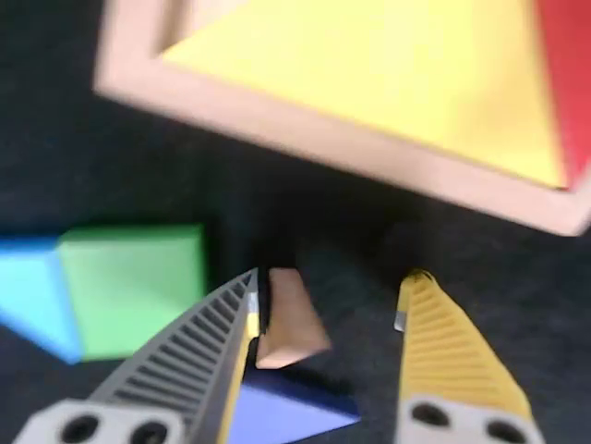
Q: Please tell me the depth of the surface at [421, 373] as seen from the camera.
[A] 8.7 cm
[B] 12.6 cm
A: A
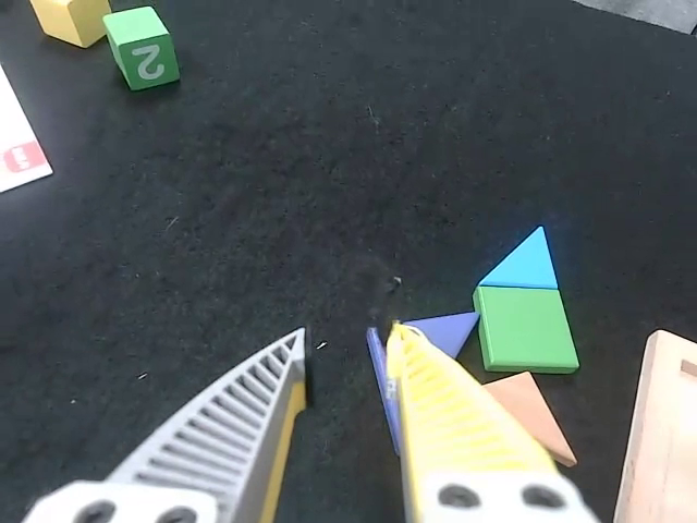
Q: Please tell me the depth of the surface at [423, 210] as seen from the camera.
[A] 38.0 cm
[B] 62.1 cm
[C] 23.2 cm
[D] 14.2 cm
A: C
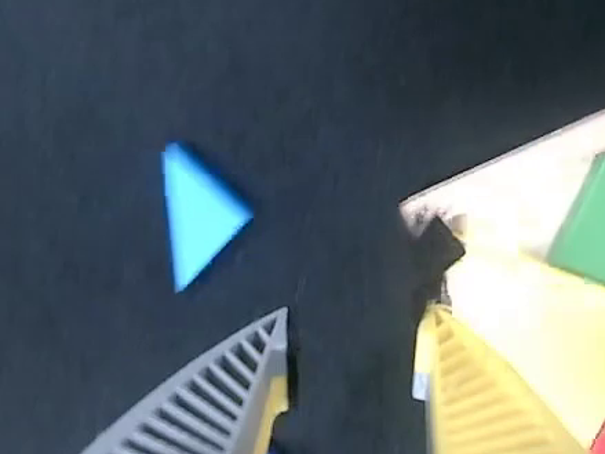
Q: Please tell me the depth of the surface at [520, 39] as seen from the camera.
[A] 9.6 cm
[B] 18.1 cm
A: B
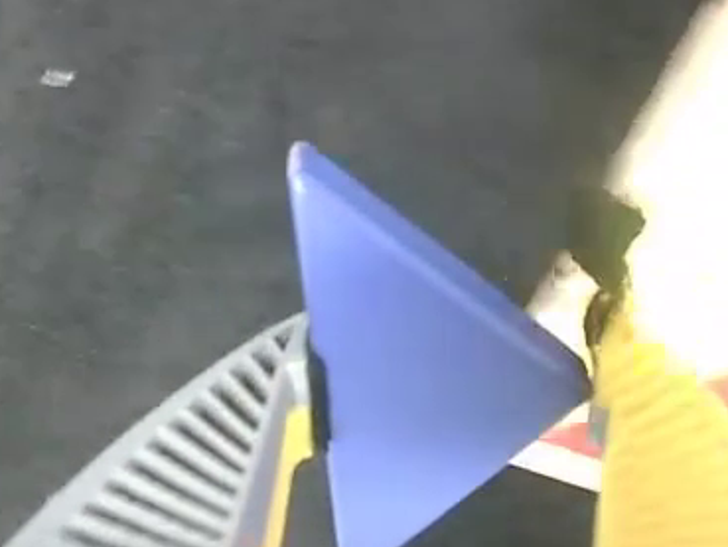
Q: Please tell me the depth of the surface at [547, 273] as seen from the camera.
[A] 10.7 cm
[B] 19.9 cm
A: B
